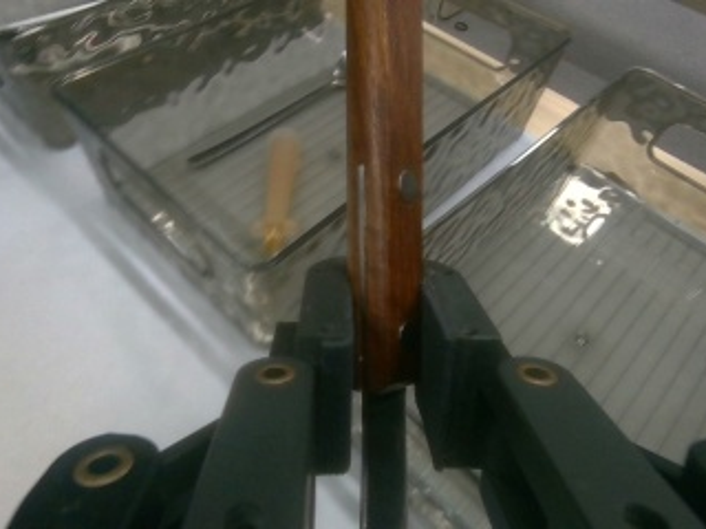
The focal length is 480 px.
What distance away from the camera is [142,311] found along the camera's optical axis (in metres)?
0.244

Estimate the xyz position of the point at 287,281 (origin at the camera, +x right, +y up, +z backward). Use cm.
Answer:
(-2.7, -0.7, -20.0)

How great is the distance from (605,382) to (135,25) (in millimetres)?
339

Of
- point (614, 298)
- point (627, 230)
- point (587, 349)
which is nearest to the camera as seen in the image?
point (587, 349)

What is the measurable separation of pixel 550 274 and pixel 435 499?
16.1cm

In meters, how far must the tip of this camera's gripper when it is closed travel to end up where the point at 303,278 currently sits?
0.101

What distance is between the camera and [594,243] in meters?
0.304

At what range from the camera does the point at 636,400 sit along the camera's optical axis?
0.247m

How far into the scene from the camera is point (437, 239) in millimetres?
208

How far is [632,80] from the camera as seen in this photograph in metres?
0.291

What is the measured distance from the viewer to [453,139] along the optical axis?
0.247 m

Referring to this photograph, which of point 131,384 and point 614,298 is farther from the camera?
point 614,298

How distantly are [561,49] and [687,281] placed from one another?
16.1 centimetres

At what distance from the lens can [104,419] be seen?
0.696 ft

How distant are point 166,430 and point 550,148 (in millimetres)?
237

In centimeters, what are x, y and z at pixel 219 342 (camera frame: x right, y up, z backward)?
(-6.7, -4.0, -23.9)

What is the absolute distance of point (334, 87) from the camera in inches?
14.24

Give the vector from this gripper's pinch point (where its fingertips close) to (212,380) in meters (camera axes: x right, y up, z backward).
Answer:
(-0.073, -0.047, -0.115)

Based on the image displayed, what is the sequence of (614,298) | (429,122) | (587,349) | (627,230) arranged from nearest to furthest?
(587,349) → (614,298) → (627,230) → (429,122)

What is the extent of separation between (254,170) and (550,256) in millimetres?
191

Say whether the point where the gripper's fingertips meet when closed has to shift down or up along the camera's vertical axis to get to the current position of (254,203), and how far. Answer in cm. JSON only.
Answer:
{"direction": "up", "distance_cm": 4.6}

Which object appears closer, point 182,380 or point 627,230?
point 182,380

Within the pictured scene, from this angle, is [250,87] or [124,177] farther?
[250,87]

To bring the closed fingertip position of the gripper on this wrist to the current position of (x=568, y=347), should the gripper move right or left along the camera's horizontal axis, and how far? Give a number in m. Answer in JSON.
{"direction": "right", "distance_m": 0.110}

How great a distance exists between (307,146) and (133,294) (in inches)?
5.85

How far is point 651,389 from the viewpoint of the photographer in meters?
0.252

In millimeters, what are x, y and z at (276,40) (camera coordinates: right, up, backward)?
(-51, 150, -318)
